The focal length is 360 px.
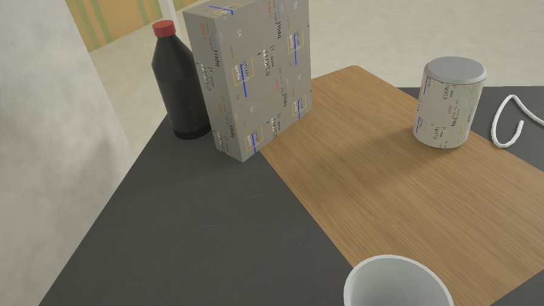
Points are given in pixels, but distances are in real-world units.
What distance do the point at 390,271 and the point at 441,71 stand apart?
282 millimetres

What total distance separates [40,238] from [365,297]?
0.56 m

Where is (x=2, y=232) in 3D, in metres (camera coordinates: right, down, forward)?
(-0.406, 0.120, 0.536)

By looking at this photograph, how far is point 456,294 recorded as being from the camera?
0.34 m

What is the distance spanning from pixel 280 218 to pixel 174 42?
0.944 feet

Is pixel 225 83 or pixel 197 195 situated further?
pixel 197 195

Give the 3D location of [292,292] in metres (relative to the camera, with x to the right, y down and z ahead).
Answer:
(0.021, 0.142, 0.361)

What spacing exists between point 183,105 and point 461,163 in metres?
0.41

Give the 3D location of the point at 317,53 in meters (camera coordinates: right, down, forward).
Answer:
(0.322, -0.707, 2.538)

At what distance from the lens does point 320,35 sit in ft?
9.14

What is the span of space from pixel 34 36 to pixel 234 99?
0.38 meters

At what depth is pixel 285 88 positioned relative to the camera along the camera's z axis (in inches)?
21.18

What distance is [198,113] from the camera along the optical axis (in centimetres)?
56.2

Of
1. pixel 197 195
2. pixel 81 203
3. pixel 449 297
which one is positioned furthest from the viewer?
pixel 81 203

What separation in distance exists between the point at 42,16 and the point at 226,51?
1.289 feet

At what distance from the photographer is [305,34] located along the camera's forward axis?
528 mm

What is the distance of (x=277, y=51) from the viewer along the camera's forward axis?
493 millimetres

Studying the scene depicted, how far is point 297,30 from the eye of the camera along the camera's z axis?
1.673 feet

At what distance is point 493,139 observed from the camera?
1.654 feet

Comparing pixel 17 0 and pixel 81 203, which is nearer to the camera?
pixel 17 0

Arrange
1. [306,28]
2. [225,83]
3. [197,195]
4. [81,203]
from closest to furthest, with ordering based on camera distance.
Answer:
[225,83], [197,195], [306,28], [81,203]

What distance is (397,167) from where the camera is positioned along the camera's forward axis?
1.596 feet

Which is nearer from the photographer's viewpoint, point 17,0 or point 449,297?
point 449,297
